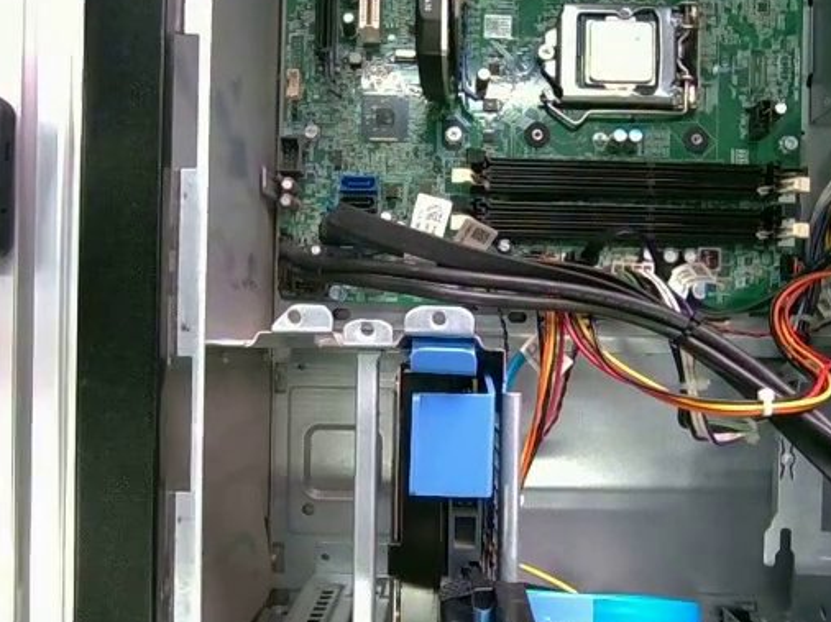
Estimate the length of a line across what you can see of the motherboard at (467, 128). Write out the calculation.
Physical size ~ 24.5 cm
Endpoints: (281, 128), (800, 128)
Size in pixels = 800 - 281 = 519 px
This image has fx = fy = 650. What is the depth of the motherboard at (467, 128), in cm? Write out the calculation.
Depth = focal length * physical size / size in pixels = 650 * 24.5 / 519 = 30.7 cm
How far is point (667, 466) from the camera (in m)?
0.321
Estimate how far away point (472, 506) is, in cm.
16.6
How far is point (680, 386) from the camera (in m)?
0.256
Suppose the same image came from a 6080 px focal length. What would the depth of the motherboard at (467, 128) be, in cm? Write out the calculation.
Depth = focal length * physical size / size in pixels = 6080 * 24.5 / 519 = 287.0 cm
